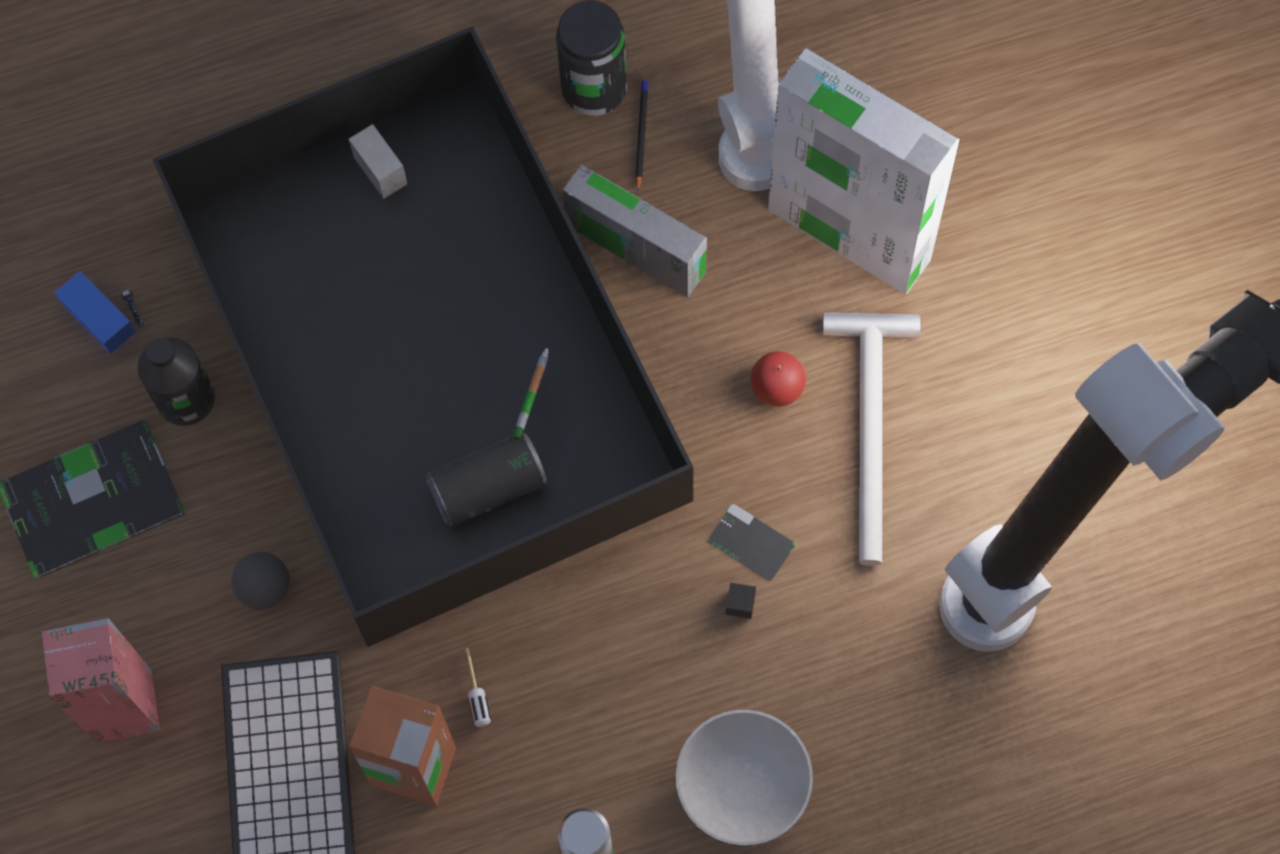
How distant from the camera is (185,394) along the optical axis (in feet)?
8.908

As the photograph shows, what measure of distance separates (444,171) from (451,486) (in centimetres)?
42.4

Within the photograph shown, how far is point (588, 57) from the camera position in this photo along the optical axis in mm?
2789

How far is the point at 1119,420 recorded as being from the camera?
2.259 m

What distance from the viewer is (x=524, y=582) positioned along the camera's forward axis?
2.725m

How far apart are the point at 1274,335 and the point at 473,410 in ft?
3.005

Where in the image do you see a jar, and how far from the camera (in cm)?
(591, 58), 279.1 cm

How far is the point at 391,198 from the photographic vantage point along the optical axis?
113.65 inches

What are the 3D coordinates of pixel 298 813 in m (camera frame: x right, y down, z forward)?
(-0.368, 0.417, 2.623)

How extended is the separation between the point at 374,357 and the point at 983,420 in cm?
70.5

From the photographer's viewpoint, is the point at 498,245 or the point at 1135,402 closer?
the point at 1135,402

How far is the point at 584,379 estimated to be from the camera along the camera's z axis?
280.4 centimetres

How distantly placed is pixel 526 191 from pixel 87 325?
0.534 m

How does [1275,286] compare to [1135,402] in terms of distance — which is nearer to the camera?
[1135,402]

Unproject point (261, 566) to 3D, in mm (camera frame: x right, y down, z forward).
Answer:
(-415, 153, 2670)

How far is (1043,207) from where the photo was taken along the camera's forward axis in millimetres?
2872

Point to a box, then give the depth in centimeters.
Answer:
(100, 680), 247.2 centimeters

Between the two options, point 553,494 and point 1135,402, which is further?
point 553,494

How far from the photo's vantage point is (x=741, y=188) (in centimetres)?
288.2
